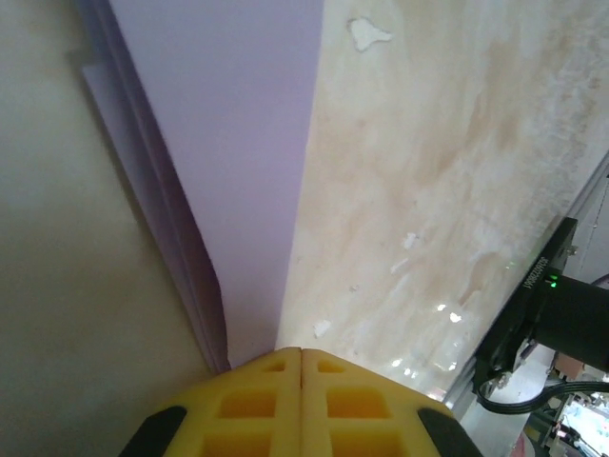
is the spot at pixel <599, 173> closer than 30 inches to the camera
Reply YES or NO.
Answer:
YES
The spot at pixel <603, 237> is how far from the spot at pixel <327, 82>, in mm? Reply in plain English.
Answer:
A straight line from the spot at pixel <327, 82> to the spot at pixel <603, 237> would be 646 millimetres long.
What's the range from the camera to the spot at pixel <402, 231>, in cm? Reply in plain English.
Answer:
In this image, the depth of the spot at pixel <402, 231> is roughly 12.8 centimetres.
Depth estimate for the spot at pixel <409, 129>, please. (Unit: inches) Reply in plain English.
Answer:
The estimated depth of the spot at pixel <409, 129> from the camera is 4.4 inches.
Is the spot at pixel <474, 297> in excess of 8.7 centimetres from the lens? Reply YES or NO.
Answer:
YES
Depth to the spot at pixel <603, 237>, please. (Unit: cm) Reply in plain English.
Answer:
The spot at pixel <603, 237> appears at a camera distance of 54.8 centimetres.
